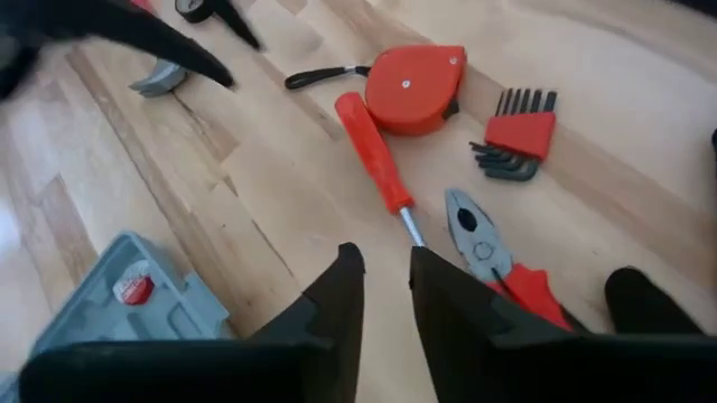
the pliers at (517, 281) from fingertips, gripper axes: right 7.0 cm / down 4.5 cm / forward 6.0 cm
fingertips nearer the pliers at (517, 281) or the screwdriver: the pliers
